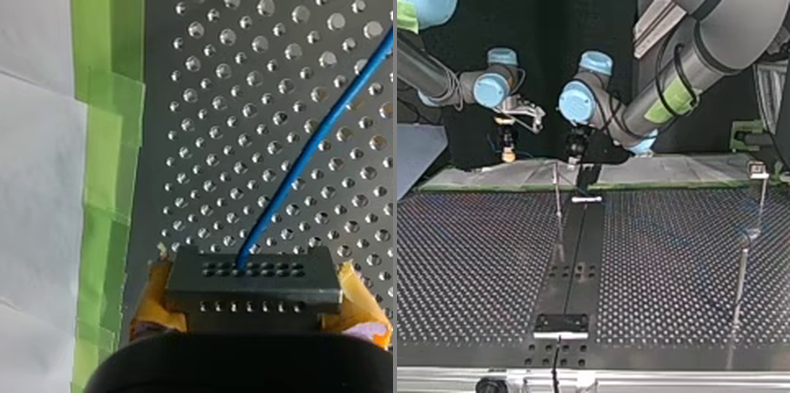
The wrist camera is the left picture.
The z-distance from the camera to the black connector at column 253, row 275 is 12.1 cm.
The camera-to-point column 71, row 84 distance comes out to 34.9 cm.
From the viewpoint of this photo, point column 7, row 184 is 42.7 cm away.
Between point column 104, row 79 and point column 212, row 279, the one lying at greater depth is point column 104, row 79.
